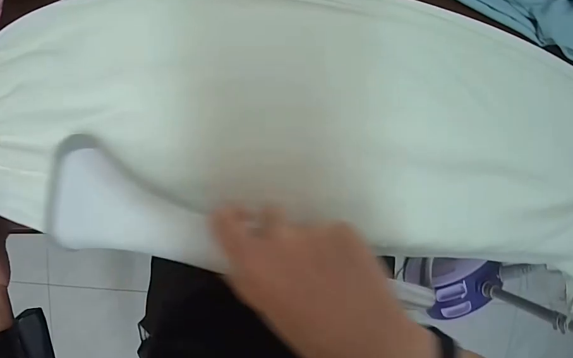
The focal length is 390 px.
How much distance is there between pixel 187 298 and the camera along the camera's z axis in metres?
0.488

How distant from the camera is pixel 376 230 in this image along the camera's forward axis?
1.186 feet

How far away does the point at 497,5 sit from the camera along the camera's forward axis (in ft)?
1.278

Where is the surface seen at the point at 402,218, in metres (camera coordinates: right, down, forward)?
(0.113, 0.034, 0.364)

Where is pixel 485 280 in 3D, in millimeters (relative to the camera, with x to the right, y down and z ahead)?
(534, 230, 901)

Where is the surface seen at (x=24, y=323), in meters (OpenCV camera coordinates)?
(-0.269, 0.142, 0.314)

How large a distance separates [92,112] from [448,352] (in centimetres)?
35.4

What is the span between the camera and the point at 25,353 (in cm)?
31.1

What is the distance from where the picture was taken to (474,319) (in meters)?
1.247

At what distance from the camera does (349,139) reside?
1.166ft

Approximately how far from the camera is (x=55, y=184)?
0.970 ft

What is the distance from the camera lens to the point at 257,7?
34.6 cm

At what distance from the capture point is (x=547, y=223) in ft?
1.295
